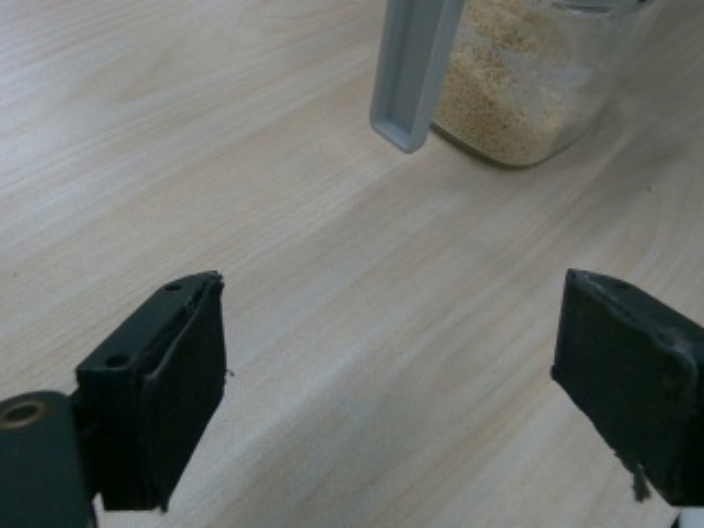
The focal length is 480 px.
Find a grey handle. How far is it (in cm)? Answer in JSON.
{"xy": [421, 27], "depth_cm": 13.9}
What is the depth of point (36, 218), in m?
0.171
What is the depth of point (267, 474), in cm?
12.9
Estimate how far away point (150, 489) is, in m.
0.067
